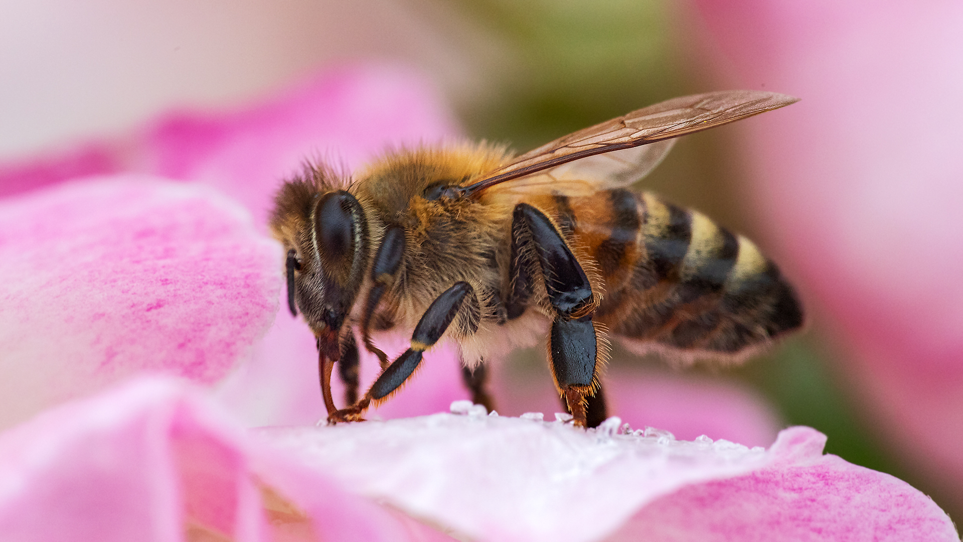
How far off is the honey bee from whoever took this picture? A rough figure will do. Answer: About 38 mm.
